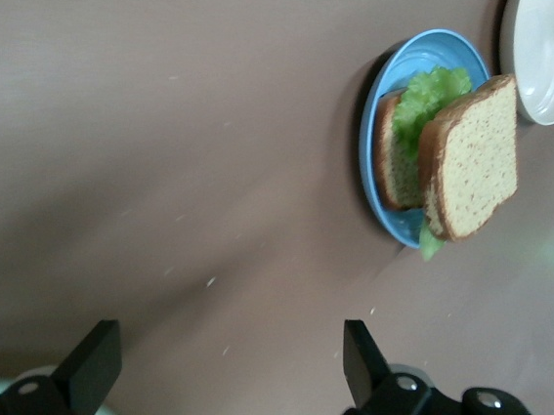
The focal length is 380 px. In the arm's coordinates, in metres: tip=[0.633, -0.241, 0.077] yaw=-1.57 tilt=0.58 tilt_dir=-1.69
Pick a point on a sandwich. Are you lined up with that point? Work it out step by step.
Sandwich: at (451, 169)
Spot straight below the gripper: (163, 266)
Error right in the picture ≈ 0.202 m
Error up in the picture ≈ 0.052 m
Picture right, in the arm's axes = (cos(yaw), sin(yaw)) = (cos(-1.57), sin(-1.57)) = (0.001, -1.000)
Picture up, in the arm's axes = (-sin(yaw), cos(yaw)) = (1.000, 0.001)
Move = error right × picture right + error up × picture up = 0.202 × (0.001, -1.000) + 0.052 × (1.000, 0.001) = (0.052, -0.202) m
New position = tip + move = (0.633, -0.241) + (0.052, -0.202) = (0.685, -0.443) m
Length of the move = √(0.052² + (-0.202)²) = 0.209 m
Lined up (within 0.02 m)? 0.209 ≥ 0.02, so no
